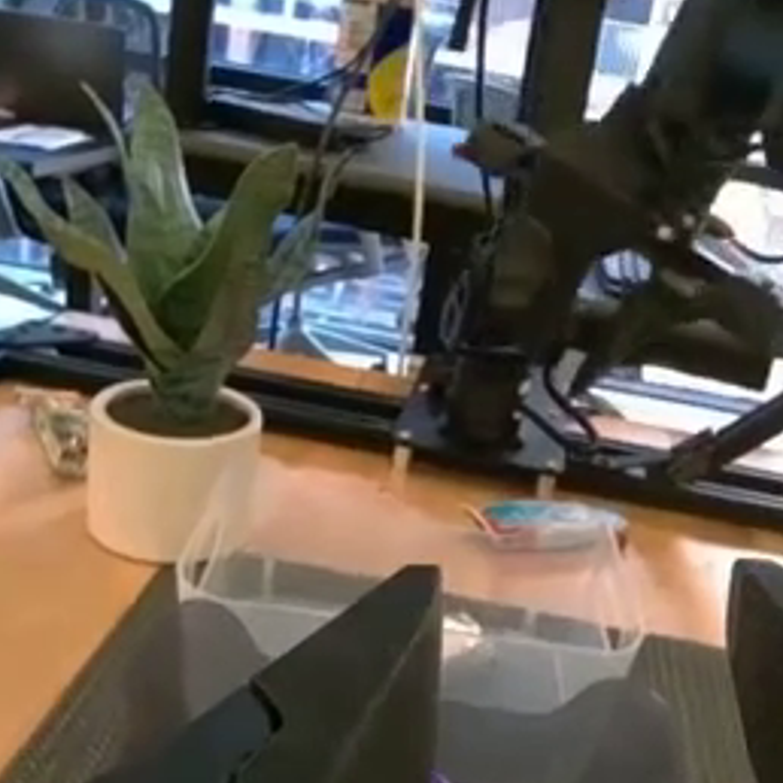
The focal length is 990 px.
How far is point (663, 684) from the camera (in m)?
0.531
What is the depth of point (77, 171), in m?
1.939
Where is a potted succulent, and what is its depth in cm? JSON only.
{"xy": [195, 271], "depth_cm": 49.1}
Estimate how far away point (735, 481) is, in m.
0.767
